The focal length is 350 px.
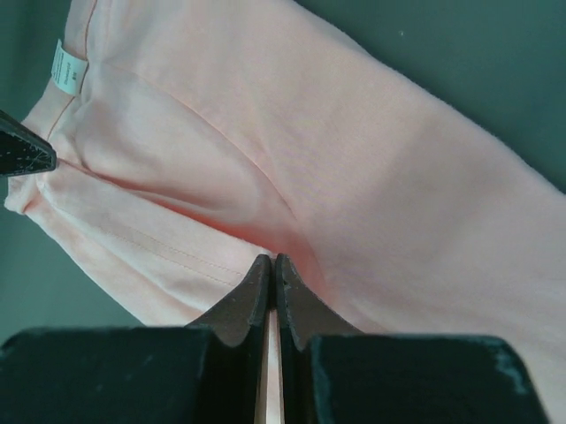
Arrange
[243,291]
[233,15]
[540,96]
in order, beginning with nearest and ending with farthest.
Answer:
[243,291] → [540,96] → [233,15]

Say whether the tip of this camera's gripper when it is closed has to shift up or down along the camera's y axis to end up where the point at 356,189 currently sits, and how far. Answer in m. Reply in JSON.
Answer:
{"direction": "up", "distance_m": 0.032}

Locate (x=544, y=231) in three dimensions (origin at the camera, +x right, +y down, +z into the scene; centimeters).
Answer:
(10.2, 0.7, 13.4)

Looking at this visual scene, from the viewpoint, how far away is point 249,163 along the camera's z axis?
17.9 centimetres

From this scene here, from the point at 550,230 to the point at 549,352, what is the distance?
1.99 inches

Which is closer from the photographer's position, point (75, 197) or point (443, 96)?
point (443, 96)

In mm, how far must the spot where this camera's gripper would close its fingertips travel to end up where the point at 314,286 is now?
32

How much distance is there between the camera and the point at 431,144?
0.145m

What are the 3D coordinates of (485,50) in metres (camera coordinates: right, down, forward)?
(0.081, -0.066, 0.136)

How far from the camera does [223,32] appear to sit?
177mm

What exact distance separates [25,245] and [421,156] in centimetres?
31.3

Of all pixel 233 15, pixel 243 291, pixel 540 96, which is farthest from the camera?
pixel 233 15

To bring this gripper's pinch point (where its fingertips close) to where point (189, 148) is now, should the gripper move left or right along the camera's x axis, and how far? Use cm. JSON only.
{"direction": "left", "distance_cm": 4.8}

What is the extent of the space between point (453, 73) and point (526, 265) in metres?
0.084

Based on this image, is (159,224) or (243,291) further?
(159,224)

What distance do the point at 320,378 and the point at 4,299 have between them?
0.387 m

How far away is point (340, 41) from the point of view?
0.154 meters

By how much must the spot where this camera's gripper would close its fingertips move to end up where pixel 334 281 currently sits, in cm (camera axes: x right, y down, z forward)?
(2.9, 1.2, 1.9)

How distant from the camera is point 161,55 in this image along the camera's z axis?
0.195m

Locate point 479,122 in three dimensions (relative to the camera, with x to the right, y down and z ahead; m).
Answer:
(0.081, -0.038, 0.141)

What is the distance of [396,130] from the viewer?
150 millimetres

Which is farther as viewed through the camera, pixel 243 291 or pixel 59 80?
pixel 59 80

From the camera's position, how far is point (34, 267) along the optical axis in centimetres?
28.6

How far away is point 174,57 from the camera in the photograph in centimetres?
19.2

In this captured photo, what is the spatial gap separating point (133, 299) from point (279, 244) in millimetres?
116

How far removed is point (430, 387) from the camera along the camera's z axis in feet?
0.101

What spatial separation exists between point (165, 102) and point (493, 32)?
0.536 feet
